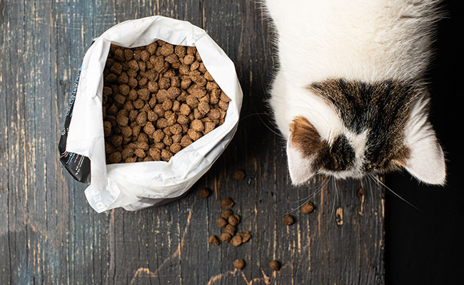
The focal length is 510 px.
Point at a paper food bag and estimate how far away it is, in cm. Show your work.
Pixel: (91, 130)
Opposite edges: (97, 211), (191, 24)
Apparent span = √((191 - 97)² + (211 - 24)²) = 209 px
Physical span ≈ 15.5 cm
Depth = focal length × physical span / apparent span = 510 × 15.5 / 209 = 37.8 cm
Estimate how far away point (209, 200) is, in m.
0.443
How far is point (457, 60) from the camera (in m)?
0.467
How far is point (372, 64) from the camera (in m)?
0.336
